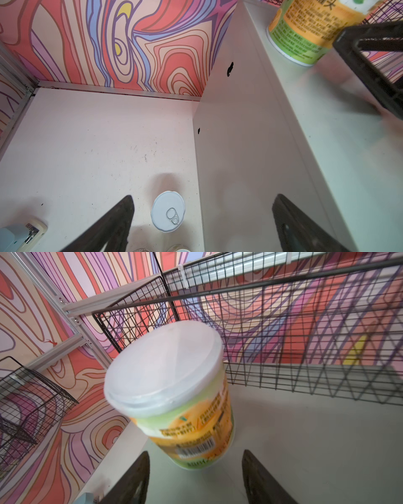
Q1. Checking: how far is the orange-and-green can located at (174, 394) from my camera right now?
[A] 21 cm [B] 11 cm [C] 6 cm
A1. [C] 6 cm

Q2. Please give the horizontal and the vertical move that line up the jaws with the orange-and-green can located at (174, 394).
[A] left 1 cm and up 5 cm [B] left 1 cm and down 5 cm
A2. [A] left 1 cm and up 5 cm

